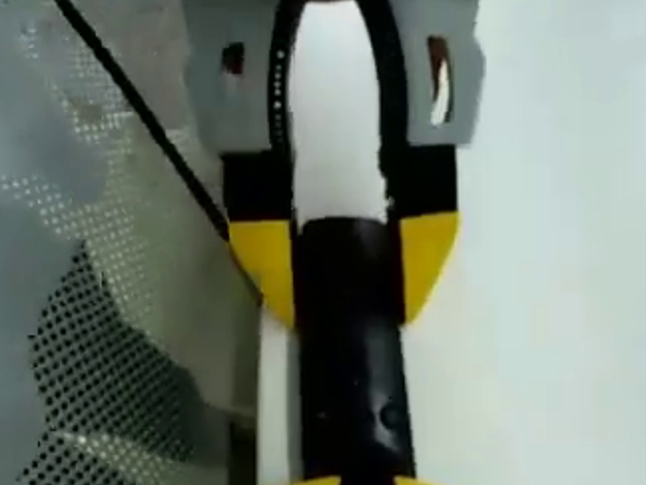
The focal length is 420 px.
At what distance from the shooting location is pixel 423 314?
16.4 cm

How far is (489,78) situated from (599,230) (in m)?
0.134

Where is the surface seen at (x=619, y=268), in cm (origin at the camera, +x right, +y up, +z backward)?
(14.6, -1.0, -17.2)

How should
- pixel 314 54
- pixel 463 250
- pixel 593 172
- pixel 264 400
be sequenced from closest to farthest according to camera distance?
1. pixel 264 400
2. pixel 463 250
3. pixel 593 172
4. pixel 314 54

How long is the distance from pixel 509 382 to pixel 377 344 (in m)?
0.055

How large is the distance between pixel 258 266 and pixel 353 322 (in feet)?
0.129

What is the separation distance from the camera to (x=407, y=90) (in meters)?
0.115

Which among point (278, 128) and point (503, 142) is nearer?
point (278, 128)

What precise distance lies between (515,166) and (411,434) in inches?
6.02

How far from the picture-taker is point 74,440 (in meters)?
0.130

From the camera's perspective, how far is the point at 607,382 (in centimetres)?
14.0

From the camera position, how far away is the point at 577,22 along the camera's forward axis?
0.335m

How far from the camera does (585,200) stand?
19.7 centimetres

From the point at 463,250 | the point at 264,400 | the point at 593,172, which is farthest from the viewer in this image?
the point at 593,172

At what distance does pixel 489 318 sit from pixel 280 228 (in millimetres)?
93

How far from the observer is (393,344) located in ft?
0.478

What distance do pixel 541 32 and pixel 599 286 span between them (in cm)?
26.5

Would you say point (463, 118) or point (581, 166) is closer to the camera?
point (463, 118)

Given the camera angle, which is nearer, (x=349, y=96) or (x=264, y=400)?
(x=264, y=400)

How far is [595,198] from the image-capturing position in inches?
7.76

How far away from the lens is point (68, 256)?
16.2 cm

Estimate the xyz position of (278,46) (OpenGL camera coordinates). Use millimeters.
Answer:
(-14, 57, -112)

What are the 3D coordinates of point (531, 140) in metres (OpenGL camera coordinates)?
(0.122, 0.062, -0.223)
